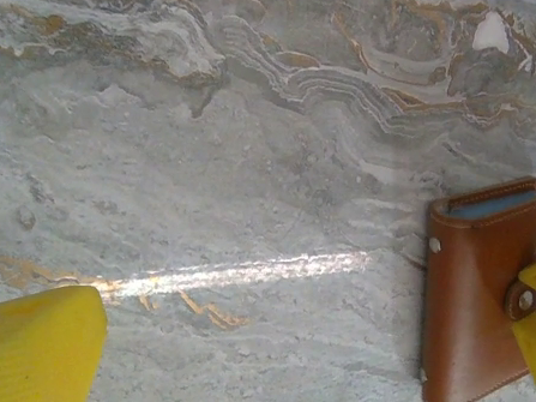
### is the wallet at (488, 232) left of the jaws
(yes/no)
no

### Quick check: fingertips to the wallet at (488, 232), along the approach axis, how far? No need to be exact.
around 10 centimetres

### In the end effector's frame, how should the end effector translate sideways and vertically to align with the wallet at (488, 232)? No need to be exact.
right 7 centimetres, down 6 centimetres

